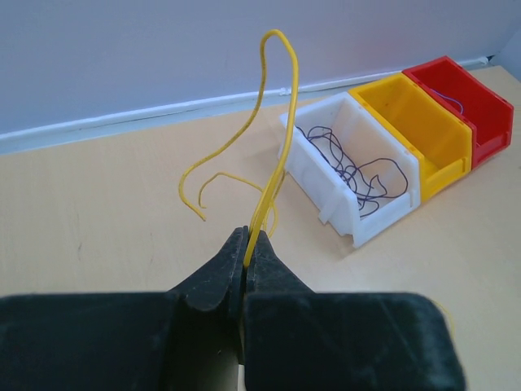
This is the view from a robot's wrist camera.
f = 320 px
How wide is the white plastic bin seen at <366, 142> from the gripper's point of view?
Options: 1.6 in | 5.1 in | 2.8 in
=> 5.1 in
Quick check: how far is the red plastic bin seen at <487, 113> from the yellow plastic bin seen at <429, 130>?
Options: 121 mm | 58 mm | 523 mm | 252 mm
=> 121 mm
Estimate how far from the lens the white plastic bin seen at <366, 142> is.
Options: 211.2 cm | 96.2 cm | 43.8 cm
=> 43.8 cm
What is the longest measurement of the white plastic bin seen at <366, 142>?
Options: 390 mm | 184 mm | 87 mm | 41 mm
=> 184 mm
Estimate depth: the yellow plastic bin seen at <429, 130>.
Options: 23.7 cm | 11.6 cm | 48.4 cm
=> 48.4 cm
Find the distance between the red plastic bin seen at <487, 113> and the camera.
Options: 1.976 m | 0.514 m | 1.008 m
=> 0.514 m
